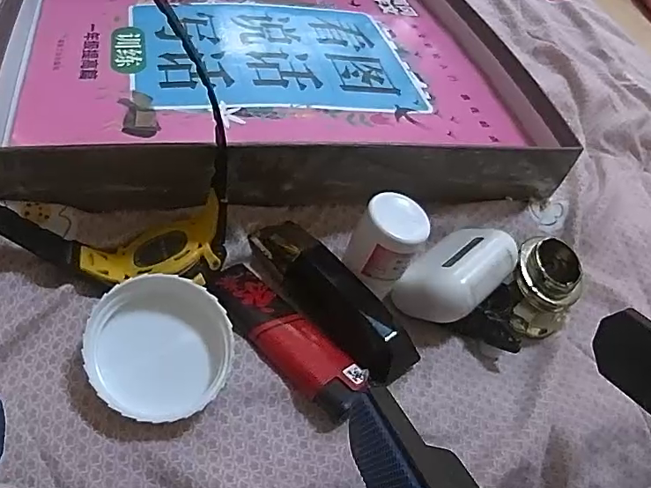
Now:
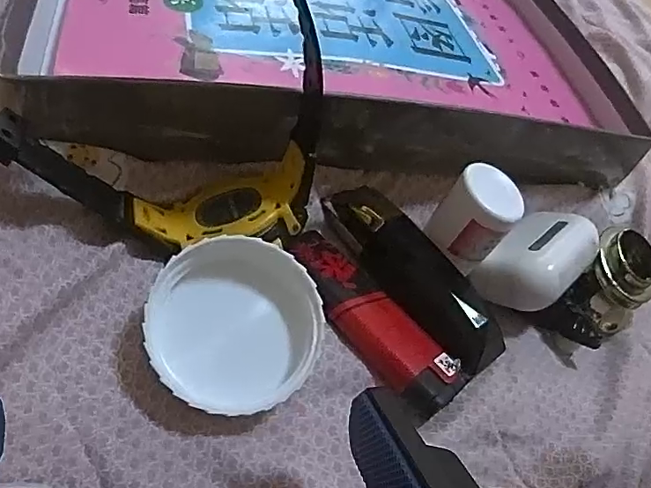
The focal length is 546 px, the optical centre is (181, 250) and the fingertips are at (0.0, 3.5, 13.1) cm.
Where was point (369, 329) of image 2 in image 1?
[284, 347]
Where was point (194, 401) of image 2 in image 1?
[126, 411]
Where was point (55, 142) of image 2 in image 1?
[13, 201]
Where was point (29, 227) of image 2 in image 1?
out of view
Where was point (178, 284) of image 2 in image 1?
[113, 316]
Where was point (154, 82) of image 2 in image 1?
[93, 147]
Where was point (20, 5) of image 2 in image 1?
out of view
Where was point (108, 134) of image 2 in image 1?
[58, 192]
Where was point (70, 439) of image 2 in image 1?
[29, 446]
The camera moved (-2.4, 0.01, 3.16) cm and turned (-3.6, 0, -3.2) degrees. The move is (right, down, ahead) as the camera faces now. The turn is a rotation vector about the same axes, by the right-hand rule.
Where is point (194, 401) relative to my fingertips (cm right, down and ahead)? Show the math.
Match in image 1: (126, 411)
Lens distortion: small
With the camera's turn undone = (126, 411) rotated by (3.6, 0, 3.2) degrees = (119, 371)
Shift in x = 119 − 194 = -75 px
Pixels from centre = 119 − 181 = -62 px
Depth = (focal length × move right − pixels from centre × move ahead) / shift = (546 × (-2.4) − (-62) × 3.16) / (-75) = (-1310.4 − (-195.92)) / (-75) = -1114.48 / (-75) = 14.9 cm
Right of the camera = (x − centre x) × depth / focal length = (194 − 181) × 14.9 / 546 = 0.4 cm
Down from the camera = (y − centre y) × depth / focal length = (401 − 250) × 14.9 / 546 = 4.1 cm
From the fingertips = (right, down, depth) − fingertips = (0.4, 4.1, 14.9) − (0.0, 3.5, 13.1) = (0.4, 0.6, 1.8) cm
Would closing now pinch that exact spot? maybe
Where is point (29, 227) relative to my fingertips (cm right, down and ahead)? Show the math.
Match in image 1: out of view, so can't triangulate
Depth by eye ≈ 17.3 cm
Right of the camera ≈ -5.0 cm
Down from the camera ≈ -0.7 cm
From the fingertips = (right, down, depth) − fingertips = (-5.0, -0.7, 17.3) − (0.0, 3.5, 13.1) = (-5.0, -4.2, 4.2) cm
Would closing now pinch that exact spot? no
